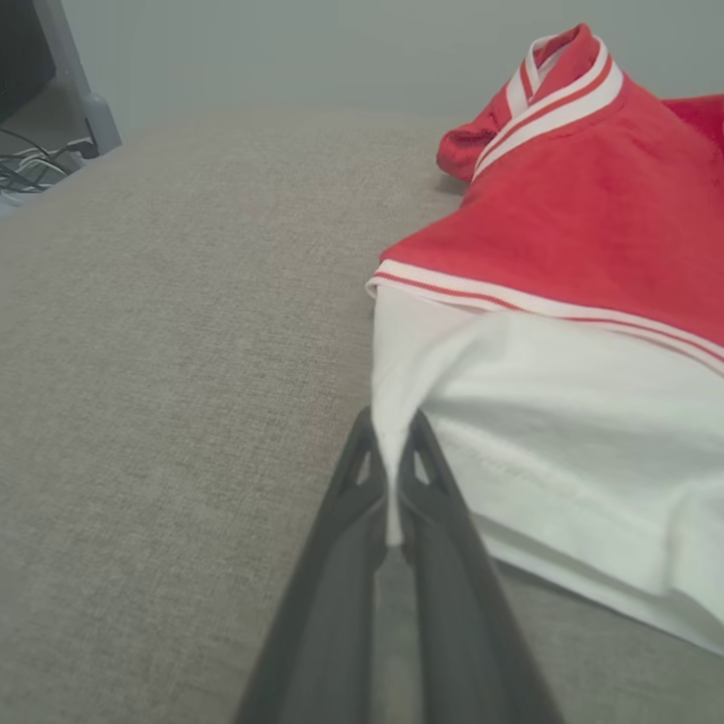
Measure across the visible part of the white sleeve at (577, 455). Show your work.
True size ≈ 7.0 cm
Edges: (527, 571), (630, 335)
Size in pixels = √((630 − 527)² + (571 − 335)²) = 257 px
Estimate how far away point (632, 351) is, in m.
0.135
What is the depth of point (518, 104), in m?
0.223
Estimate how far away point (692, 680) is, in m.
0.110
